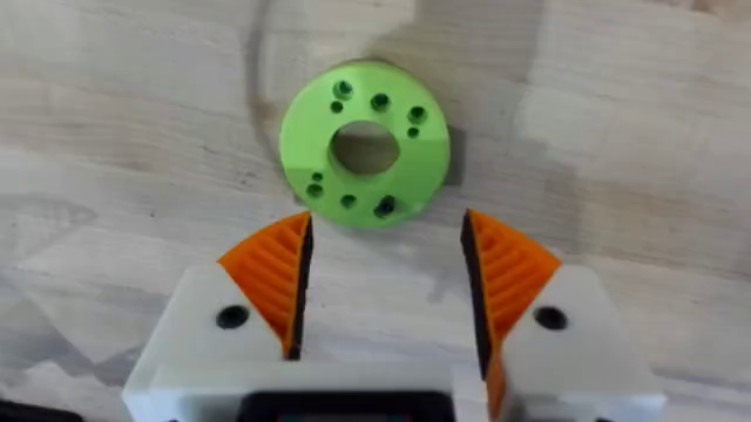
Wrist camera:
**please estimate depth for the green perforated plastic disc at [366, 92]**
20.8 centimetres

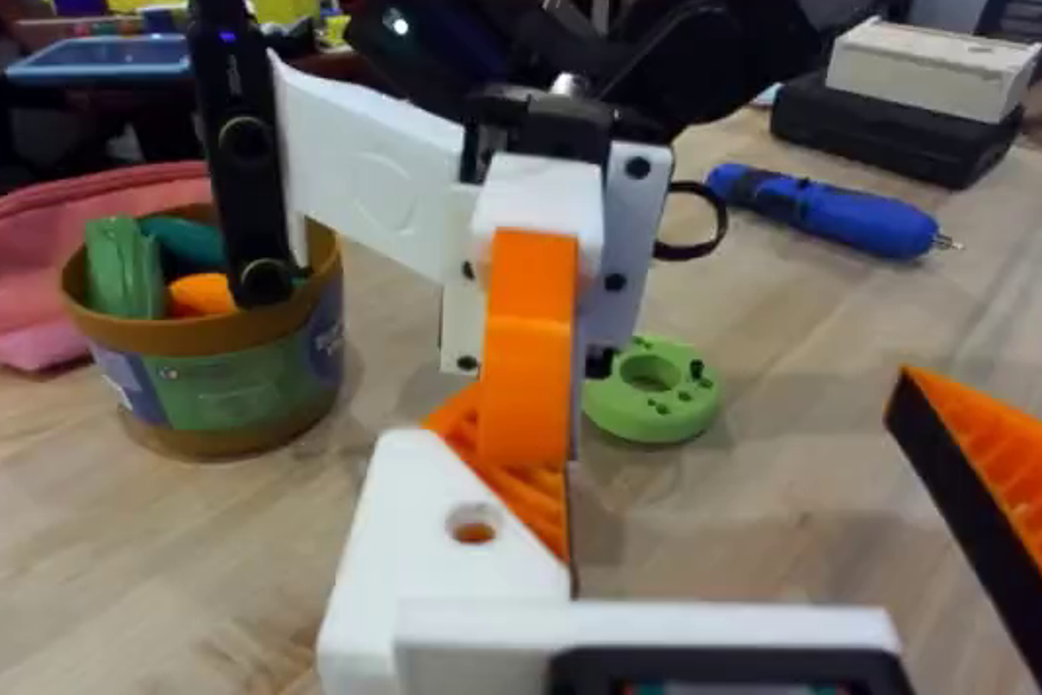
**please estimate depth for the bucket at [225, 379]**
35.7 centimetres

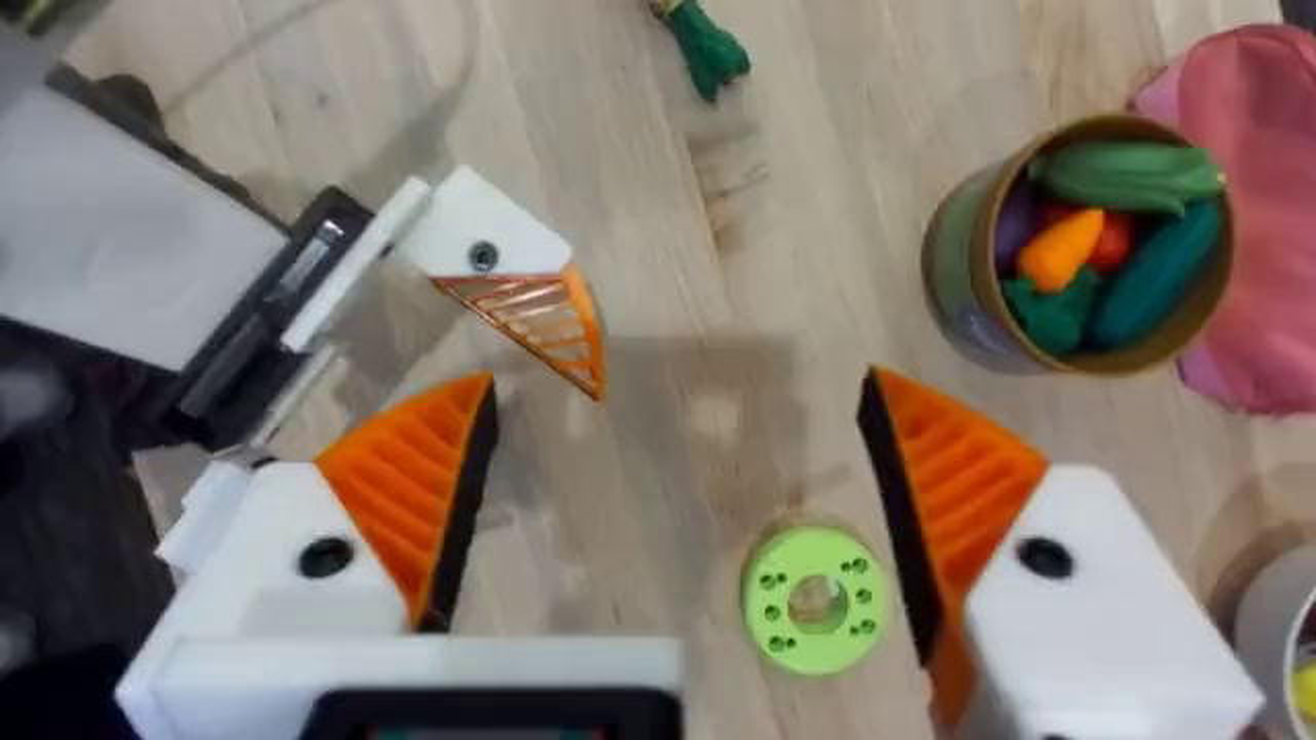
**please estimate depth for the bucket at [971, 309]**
41.7 centimetres

